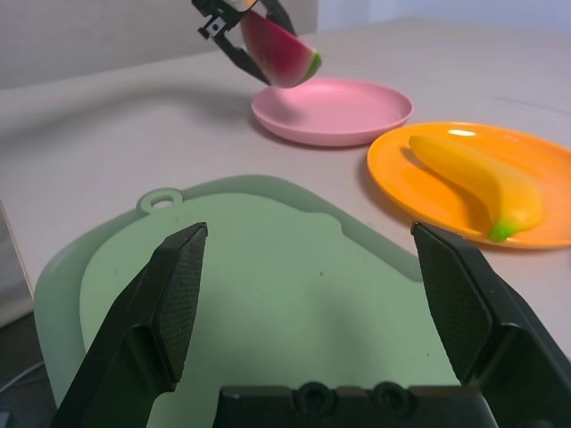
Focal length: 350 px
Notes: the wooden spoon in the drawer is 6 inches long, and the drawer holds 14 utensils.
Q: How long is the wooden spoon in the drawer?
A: The wooden spoon is 6 inches long.
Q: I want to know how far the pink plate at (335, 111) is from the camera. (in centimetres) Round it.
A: 45 centimetres
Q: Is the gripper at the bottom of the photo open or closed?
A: Open
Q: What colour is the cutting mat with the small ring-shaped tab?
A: Muted green
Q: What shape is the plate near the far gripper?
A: Round
